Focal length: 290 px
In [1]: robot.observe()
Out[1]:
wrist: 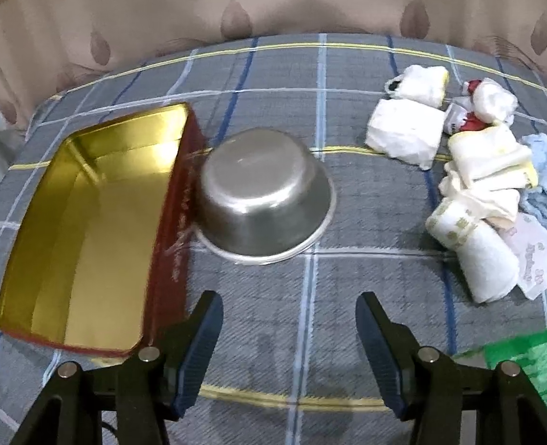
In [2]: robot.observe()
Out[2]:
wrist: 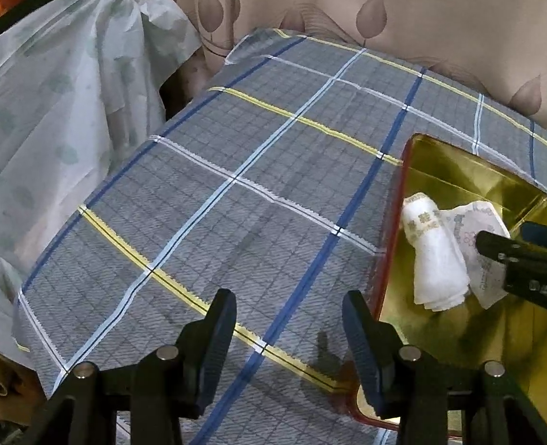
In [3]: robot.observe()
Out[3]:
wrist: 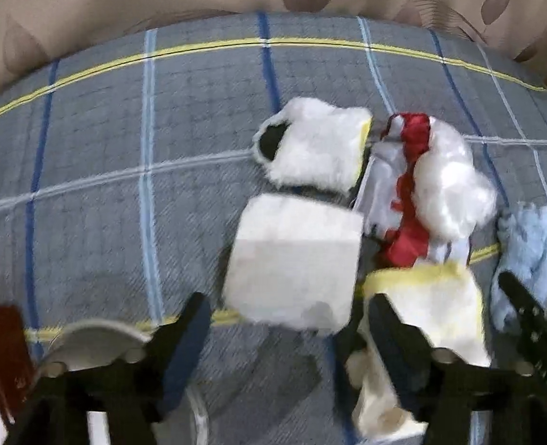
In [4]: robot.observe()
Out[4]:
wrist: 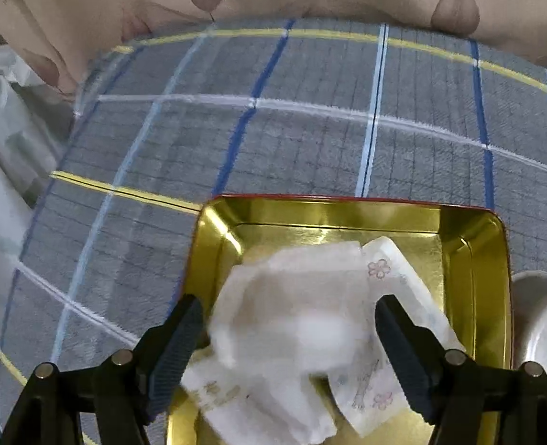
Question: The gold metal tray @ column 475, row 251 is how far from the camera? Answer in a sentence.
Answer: The gold metal tray @ column 475, row 251 sits 15.5 cm from the camera.

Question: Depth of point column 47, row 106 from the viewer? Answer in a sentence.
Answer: Point column 47, row 106 has a depth from the camera of 51.7 cm.

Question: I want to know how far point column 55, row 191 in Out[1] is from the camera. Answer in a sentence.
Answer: The depth of point column 55, row 191 in Out[1] is 25.8 cm.

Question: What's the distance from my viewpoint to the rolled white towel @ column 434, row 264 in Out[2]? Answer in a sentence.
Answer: The depth at the rolled white towel @ column 434, row 264 in Out[2] is 17.0 cm.

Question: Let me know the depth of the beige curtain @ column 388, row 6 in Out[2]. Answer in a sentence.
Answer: The beige curtain @ column 388, row 6 in Out[2] appears at a camera distance of 34.1 cm.

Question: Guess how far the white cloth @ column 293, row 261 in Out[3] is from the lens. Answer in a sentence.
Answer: The distance from the camera to the white cloth @ column 293, row 261 in Out[3] is 15.7 cm.

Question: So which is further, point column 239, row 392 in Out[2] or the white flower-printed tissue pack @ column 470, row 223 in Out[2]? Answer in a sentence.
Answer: Of the pair point column 239, row 392 in Out[2] and the white flower-printed tissue pack @ column 470, row 223 in Out[2], the one farther out is the white flower-printed tissue pack @ column 470, row 223 in Out[2].

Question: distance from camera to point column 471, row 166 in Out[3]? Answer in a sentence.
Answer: The photo places point column 471, row 166 in Out[3] at a depth of 14.2 cm.

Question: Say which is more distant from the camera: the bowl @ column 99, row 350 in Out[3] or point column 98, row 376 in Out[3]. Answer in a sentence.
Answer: Comparing the bowl @ column 99, row 350 in Out[3] with point column 98, row 376 in Out[3], the object at greater depth is the bowl @ column 99, row 350 in Out[3].

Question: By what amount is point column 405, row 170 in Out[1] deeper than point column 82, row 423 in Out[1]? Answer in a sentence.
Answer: The offset in depth of point column 405, row 170 in Out[1] relative to point column 82, row 423 in Out[1] is 19.9 cm.

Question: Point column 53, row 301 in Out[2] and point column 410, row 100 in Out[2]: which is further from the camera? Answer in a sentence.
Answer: Of point column 53, row 301 in Out[2] and point column 410, row 100 in Out[2], the more distant from the viewpoint is point column 410, row 100 in Out[2].

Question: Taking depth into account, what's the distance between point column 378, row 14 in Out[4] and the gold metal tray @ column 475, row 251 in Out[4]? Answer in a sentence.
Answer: The 3D distance between point column 378, row 14 in Out[4] and the gold metal tray @ column 475, row 251 in Out[4] comes to 25.5 cm.

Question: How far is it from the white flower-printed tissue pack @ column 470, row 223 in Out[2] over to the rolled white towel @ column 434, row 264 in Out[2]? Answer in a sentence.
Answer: The 3D distance between the white flower-printed tissue pack @ column 470, row 223 in Out[2] and the rolled white towel @ column 434, row 264 in Out[2] comes to 9.1 cm.

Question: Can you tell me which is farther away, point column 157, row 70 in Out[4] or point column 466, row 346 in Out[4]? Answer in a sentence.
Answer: Looking at point column 157, row 70 in Out[4] and point column 466, row 346 in Out[4], the one further back is point column 157, row 70 in Out[4].

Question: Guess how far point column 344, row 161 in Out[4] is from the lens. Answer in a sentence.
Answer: The depth at point column 344, row 161 in Out[4] is 20.8 cm.

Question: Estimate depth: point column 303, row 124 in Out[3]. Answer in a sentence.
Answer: The estimated depth of point column 303, row 124 in Out[3] from the camera is 17.2 cm.

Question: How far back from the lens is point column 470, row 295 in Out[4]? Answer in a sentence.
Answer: The estimated depth of point column 470, row 295 in Out[4] from the camera is 15.4 cm.

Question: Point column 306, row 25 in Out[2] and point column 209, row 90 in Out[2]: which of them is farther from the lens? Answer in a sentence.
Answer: Of point column 306, row 25 in Out[2] and point column 209, row 90 in Out[2], the more distant from the viewpoint is point column 306, row 25 in Out[2].

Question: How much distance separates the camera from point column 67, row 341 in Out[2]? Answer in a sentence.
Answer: The distance from the camera to point column 67, row 341 in Out[2] comes out to 17.5 cm.

